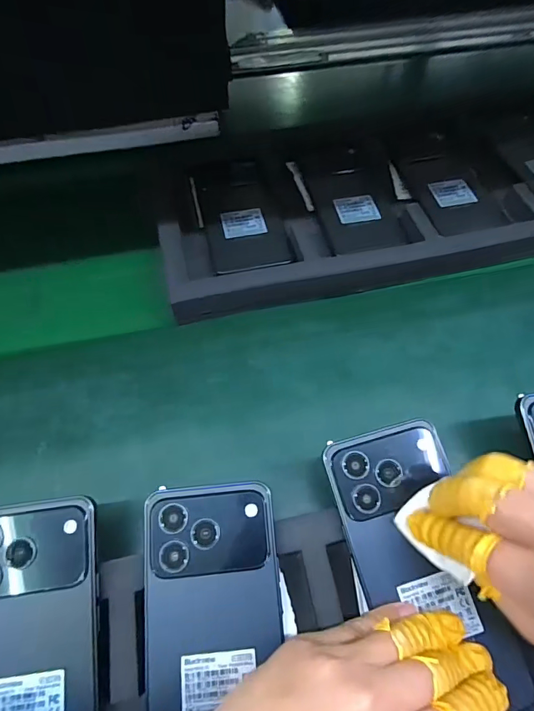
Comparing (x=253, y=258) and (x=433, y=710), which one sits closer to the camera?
(x=433, y=710)

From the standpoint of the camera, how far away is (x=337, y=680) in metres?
0.18

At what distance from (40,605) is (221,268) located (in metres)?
0.28

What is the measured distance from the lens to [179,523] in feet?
0.81

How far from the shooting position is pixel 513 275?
37.9 cm

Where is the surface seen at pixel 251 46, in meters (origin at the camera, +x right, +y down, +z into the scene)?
(-0.022, -0.439, 0.595)

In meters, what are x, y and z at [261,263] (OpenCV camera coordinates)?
(-0.005, -0.085, 0.390)

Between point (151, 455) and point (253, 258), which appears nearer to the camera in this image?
point (151, 455)

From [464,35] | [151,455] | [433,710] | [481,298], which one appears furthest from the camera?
[464,35]

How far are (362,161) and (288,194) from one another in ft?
0.33

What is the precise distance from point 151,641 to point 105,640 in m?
0.03

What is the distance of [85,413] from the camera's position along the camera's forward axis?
33.8cm

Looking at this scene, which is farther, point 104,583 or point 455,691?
point 104,583

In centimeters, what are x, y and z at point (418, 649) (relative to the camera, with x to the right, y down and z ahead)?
(7.5, 14.7, 21.0)

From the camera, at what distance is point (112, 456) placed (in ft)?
1.04

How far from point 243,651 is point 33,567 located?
0.13 metres

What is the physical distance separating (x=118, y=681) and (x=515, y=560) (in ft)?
0.70

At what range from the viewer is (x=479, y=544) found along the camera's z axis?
19.7 centimetres

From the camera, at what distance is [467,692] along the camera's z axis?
0.20 meters

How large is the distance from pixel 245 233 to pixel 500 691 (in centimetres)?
37.1

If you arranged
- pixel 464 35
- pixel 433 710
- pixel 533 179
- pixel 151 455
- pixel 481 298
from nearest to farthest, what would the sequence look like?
1. pixel 433 710
2. pixel 151 455
3. pixel 481 298
4. pixel 533 179
5. pixel 464 35

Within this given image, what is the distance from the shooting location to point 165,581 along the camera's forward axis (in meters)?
0.24

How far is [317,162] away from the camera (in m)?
0.47
